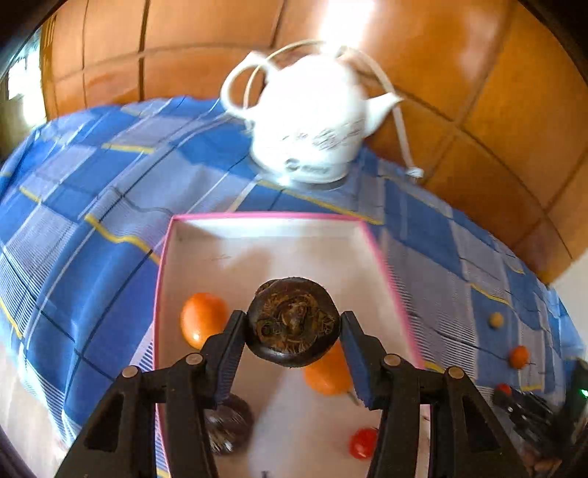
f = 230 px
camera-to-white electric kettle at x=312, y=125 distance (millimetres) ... 216
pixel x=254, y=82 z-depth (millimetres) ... 354
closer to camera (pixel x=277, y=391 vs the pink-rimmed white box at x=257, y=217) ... pixel x=277, y=391
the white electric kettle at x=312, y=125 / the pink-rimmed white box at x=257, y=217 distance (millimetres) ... 122
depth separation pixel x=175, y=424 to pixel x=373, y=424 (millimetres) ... 89
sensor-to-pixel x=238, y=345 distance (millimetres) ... 96
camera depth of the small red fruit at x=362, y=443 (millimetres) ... 106
